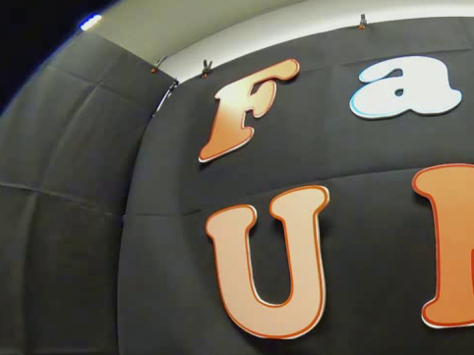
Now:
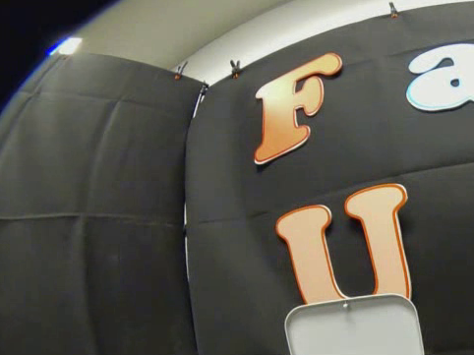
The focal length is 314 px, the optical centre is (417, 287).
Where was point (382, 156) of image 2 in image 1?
[314, 160]
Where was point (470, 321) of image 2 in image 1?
[383, 333]
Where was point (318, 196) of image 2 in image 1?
[249, 195]
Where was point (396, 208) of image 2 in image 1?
[317, 211]
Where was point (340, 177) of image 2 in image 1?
[273, 178]
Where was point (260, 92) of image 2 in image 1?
[219, 93]
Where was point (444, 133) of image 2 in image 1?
[379, 139]
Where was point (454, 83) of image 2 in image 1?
[398, 92]
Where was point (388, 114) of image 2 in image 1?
[329, 119]
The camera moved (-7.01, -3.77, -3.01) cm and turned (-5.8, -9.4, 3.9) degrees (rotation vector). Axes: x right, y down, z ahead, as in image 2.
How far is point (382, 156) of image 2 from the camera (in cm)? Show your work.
Same point in image 1: (314, 160)
Lens distortion: too large to triangulate
Depth ≈ 64.7 cm
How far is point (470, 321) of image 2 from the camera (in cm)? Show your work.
Same point in image 1: (383, 333)
Lens distortion: too large to triangulate
Depth ≈ 63.4 cm
